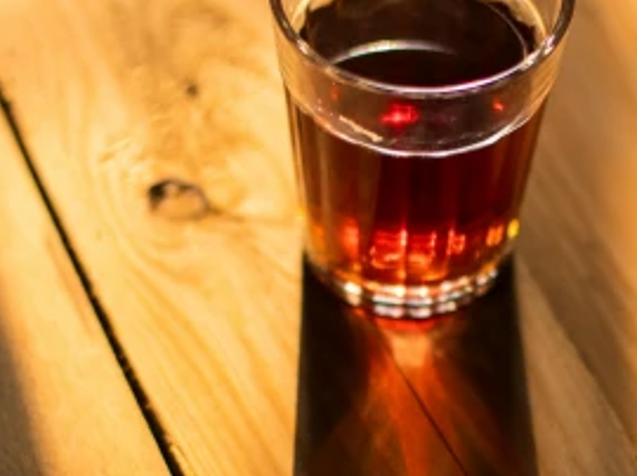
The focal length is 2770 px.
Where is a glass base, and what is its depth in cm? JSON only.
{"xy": [414, 293], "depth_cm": 65.9}
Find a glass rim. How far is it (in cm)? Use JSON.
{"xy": [461, 86], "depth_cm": 61.4}
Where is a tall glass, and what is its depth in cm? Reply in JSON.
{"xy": [418, 86], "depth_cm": 65.3}
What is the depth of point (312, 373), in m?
0.649
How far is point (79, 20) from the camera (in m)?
0.708
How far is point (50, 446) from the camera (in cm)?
63.7
